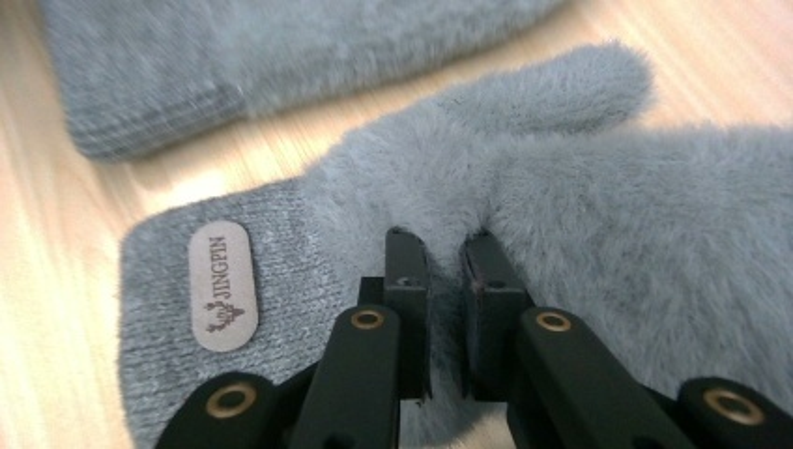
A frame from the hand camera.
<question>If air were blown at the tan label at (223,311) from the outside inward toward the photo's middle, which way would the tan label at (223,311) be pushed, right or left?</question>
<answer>right</answer>
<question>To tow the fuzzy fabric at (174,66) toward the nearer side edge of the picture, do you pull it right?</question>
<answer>no</answer>
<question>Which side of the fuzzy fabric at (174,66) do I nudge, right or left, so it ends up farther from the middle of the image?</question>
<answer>right</answer>
